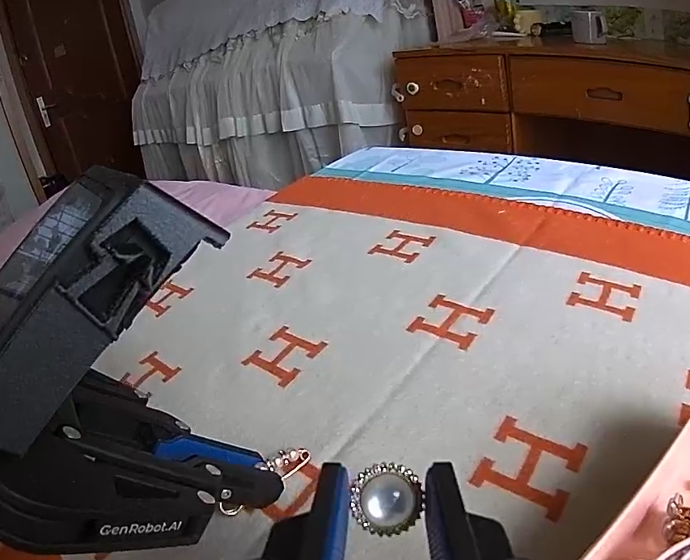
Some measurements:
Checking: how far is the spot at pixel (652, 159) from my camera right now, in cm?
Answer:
100 cm
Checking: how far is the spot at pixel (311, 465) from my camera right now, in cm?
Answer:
23 cm
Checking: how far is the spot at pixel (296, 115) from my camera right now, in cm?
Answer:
153 cm
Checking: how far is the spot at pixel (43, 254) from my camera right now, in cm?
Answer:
12 cm
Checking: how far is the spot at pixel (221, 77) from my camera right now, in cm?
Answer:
173 cm
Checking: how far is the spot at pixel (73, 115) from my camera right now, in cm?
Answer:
286 cm
